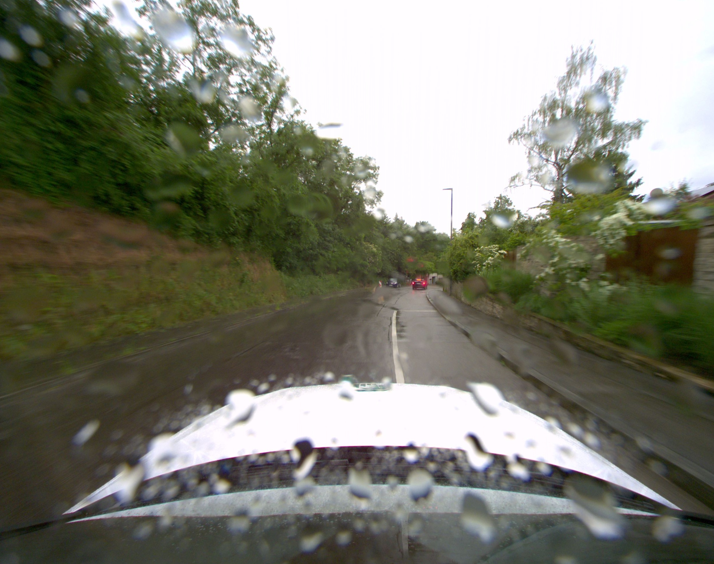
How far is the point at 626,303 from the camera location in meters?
4.53

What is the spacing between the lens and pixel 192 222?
10433mm

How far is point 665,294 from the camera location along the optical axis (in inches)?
165

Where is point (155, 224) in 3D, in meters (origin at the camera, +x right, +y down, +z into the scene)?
(-6.81, -1.93, 9.41)

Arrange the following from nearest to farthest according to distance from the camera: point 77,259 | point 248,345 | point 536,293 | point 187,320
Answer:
1. point 77,259
2. point 536,293
3. point 187,320
4. point 248,345

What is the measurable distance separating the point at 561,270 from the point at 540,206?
127 inches

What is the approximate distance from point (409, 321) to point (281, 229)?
1332cm

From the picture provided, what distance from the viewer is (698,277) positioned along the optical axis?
4530 millimetres

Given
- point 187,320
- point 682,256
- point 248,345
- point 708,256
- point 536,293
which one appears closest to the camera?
point 708,256

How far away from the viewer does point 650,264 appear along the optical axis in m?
5.82

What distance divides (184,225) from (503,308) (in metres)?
11.4

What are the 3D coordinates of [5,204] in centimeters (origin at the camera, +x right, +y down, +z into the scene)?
(-736, -161, 587)

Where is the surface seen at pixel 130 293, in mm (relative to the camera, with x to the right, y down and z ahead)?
(-5959, 292, 7349)

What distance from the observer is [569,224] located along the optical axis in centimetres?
801

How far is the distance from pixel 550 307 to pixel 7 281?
11651 millimetres

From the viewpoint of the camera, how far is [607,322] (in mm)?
5080

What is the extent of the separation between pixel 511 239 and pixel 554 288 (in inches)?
304

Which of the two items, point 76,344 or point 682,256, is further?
point 76,344

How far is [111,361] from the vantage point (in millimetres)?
4924

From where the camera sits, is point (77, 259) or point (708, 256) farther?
point (77, 259)

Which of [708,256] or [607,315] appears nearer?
[708,256]

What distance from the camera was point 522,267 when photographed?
1055cm

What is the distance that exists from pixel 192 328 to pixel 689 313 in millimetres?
10124
